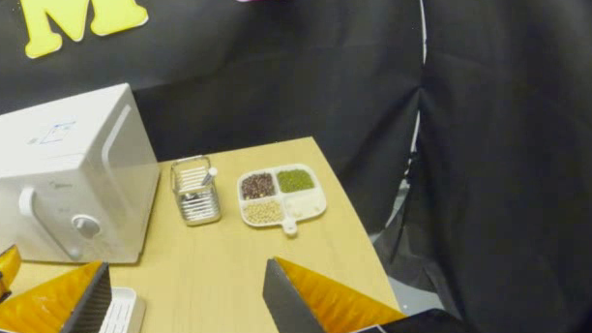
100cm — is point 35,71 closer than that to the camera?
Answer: yes
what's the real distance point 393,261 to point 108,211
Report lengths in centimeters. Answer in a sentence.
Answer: The straight-line distance between point 393,261 and point 108,211 is 127.3cm.
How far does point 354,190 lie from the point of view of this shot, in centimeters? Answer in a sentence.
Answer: Point 354,190 lies at roughly 108.5cm from the camera.
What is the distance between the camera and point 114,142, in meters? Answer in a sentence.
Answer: Measured from the camera, point 114,142 is 0.418m away.
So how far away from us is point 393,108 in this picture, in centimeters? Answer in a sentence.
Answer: In this image, the depth of point 393,108 is roughly 92.8cm.
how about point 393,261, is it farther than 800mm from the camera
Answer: yes
